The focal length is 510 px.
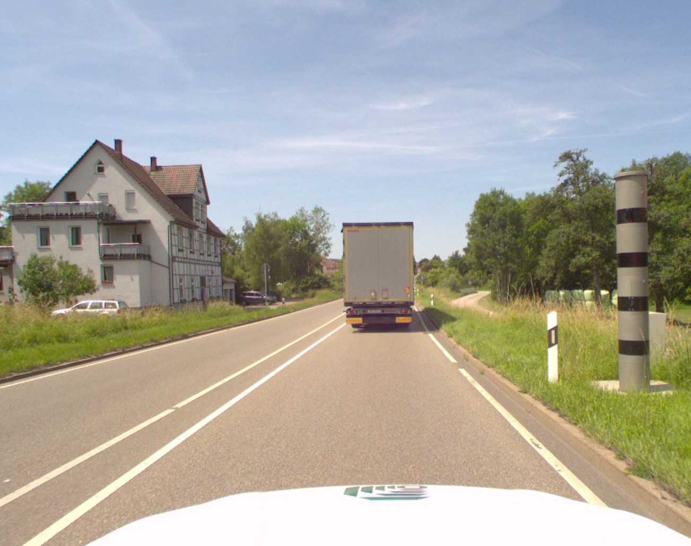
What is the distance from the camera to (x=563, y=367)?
6.83m

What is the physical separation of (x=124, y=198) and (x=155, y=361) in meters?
35.3

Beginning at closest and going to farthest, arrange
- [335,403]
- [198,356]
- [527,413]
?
[527,413] < [335,403] < [198,356]

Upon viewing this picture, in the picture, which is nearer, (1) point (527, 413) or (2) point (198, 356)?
(1) point (527, 413)

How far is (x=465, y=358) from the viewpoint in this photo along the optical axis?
1103 centimetres

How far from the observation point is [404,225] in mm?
18064

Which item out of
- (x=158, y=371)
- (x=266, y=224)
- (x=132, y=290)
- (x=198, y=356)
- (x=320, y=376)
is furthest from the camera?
(x=266, y=224)

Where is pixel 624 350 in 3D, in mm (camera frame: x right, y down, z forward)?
(3871, 1059, 6832)

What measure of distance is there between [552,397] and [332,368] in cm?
493

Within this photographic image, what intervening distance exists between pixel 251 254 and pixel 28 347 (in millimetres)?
60598

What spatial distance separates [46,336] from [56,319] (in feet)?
1.58

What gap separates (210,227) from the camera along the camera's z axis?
55.5m

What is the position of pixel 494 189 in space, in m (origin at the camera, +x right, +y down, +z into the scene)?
(16.98, -9.31, 57.69)

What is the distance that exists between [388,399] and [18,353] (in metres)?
9.17

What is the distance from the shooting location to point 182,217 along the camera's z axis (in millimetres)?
46544

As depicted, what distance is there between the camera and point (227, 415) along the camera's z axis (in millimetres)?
6439

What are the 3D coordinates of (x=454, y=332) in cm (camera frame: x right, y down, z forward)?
(330, 178, 1518)

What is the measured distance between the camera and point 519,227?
55093 millimetres

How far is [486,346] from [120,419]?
743 cm

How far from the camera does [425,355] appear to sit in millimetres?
12055

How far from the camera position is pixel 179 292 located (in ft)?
147

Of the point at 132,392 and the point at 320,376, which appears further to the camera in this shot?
the point at 320,376

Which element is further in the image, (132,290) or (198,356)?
(132,290)
